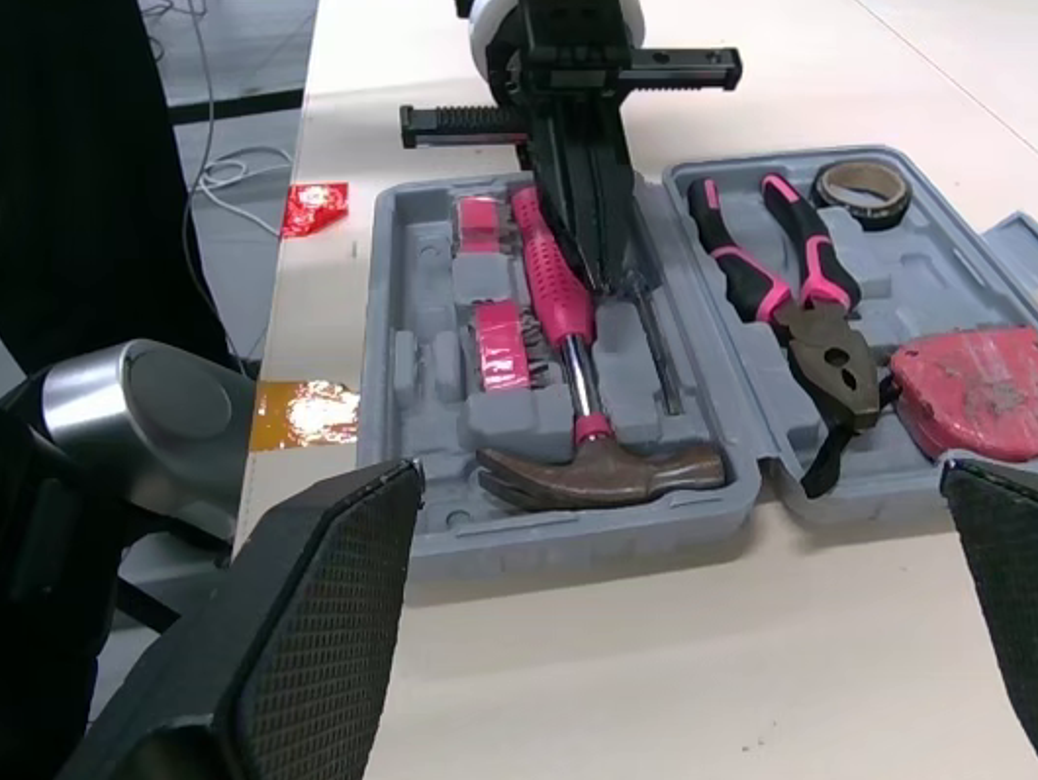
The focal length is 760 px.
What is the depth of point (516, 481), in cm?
22.4
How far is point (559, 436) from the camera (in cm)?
24.2
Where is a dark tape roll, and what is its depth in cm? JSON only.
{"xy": [866, 189], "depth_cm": 34.7}
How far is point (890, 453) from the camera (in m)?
0.239
